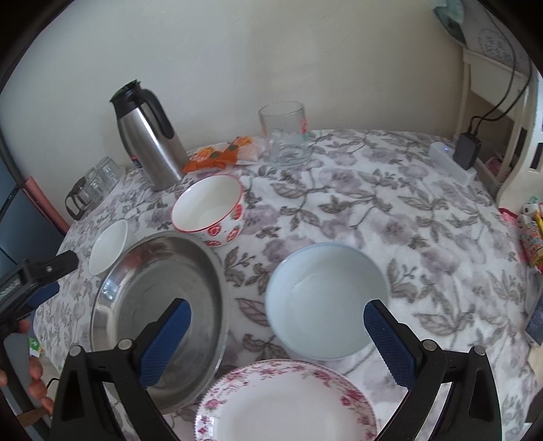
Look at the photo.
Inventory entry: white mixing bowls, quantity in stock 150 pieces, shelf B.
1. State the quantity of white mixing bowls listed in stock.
150 pieces
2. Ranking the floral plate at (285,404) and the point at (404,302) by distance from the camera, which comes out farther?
Probably the point at (404,302).
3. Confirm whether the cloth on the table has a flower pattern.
Yes, the tablecloth is covered in a flower pattern.
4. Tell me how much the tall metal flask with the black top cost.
Can't tell from the photo.
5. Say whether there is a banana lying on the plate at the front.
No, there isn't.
